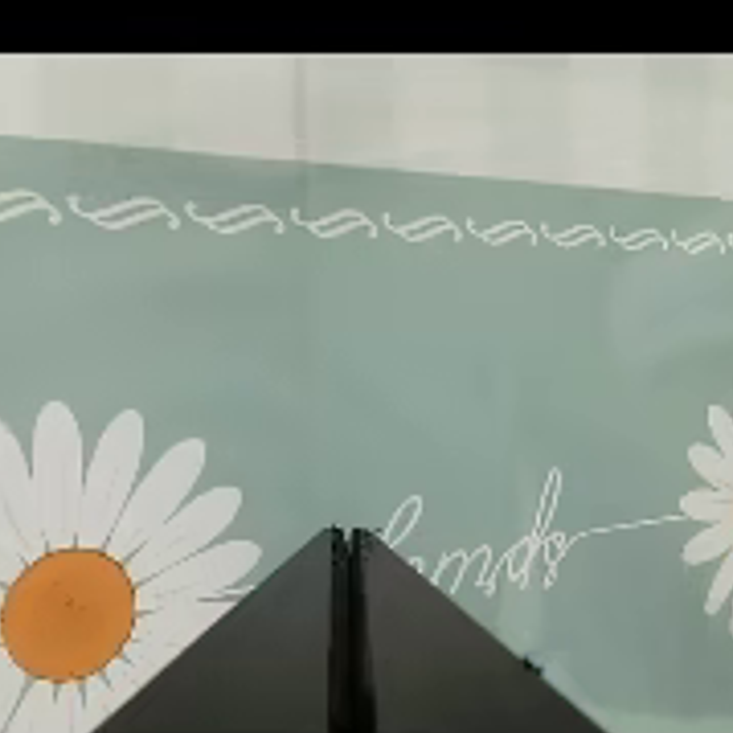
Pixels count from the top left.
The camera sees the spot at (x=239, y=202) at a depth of 30.4 cm.
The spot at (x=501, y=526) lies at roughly 35.9 cm from the camera.
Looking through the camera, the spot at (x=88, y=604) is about 27.8 cm away.
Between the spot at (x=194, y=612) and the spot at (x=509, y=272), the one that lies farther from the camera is the spot at (x=509, y=272).
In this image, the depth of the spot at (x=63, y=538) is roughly 27.5 cm.
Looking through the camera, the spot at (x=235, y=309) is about 30.4 cm away.
